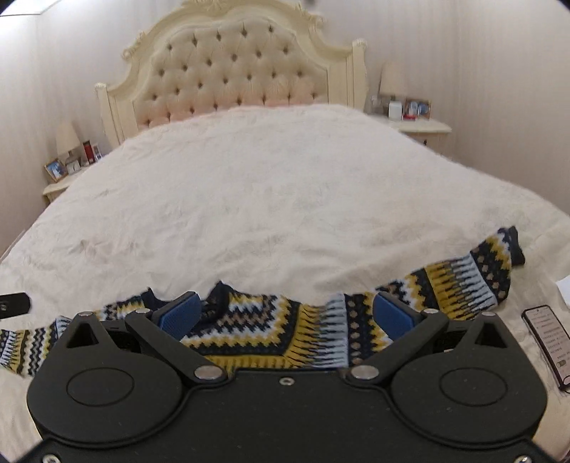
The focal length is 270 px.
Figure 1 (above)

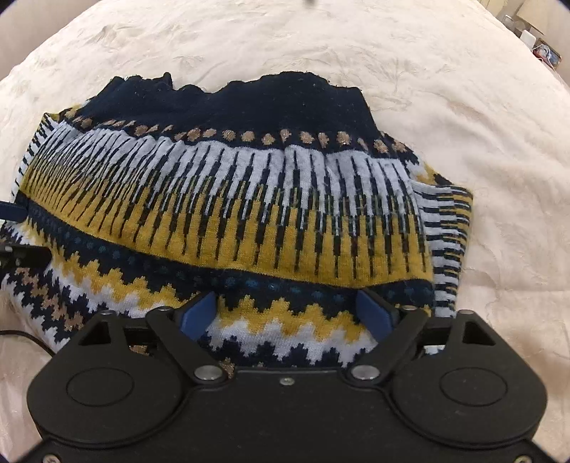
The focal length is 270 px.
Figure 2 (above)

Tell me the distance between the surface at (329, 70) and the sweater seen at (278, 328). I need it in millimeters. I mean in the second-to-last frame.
The sweater seen at (278, 328) lies at a distance from the surface at (329, 70) of about 1529 millimeters.
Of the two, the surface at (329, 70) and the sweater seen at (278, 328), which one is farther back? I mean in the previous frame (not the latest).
Between the sweater seen at (278, 328) and the surface at (329, 70), the one that lies farther from the camera is the surface at (329, 70).
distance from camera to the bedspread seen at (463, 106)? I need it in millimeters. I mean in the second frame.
The bedspread seen at (463, 106) has a depth from the camera of 248 millimeters.
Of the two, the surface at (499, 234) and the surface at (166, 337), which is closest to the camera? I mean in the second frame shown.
From the camera's viewpoint, the closer of the surface at (499, 234) and the surface at (166, 337) is the surface at (166, 337).
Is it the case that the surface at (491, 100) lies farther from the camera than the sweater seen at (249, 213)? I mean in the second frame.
Yes.
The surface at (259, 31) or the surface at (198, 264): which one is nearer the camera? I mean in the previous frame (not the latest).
Of the surface at (259, 31) and the surface at (198, 264), the shallower in depth is the surface at (198, 264).
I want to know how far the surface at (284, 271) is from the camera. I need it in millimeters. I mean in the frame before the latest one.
The distance from the camera to the surface at (284, 271) is 479 millimeters.
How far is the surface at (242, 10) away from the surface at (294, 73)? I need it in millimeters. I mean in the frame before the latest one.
distance from the surface at (242, 10) to the surface at (294, 73) is roughly 525 millimeters
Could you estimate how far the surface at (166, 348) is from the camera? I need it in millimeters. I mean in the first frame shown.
The estimated depth of the surface at (166, 348) from the camera is 65 millimeters.
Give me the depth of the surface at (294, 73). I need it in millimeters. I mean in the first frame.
The camera is separated from the surface at (294, 73) by 1384 millimeters.
